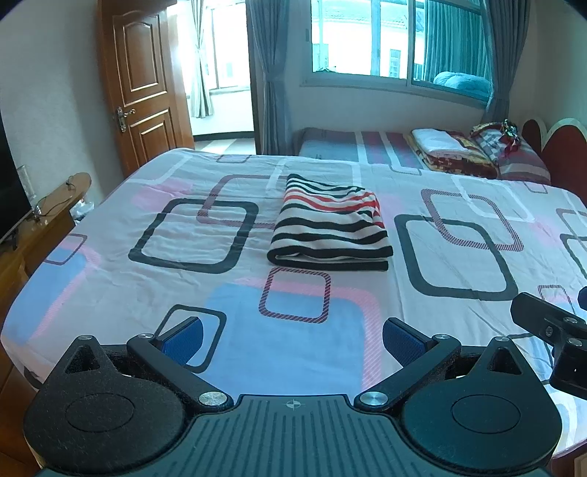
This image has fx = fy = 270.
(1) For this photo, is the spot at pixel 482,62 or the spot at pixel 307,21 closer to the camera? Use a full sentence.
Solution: Comparing the spot at pixel 482,62 with the spot at pixel 307,21, the nearer to the camera is the spot at pixel 307,21.
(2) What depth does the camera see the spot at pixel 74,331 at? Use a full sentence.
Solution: The spot at pixel 74,331 is at a depth of 0.360 meters.
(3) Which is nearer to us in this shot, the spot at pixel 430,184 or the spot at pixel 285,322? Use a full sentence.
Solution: Between the spot at pixel 430,184 and the spot at pixel 285,322, the one more in the foreground is the spot at pixel 285,322.
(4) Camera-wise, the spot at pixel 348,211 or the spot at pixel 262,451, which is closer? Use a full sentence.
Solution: Of the two, the spot at pixel 348,211 and the spot at pixel 262,451, the one nearest the camera is the spot at pixel 262,451.
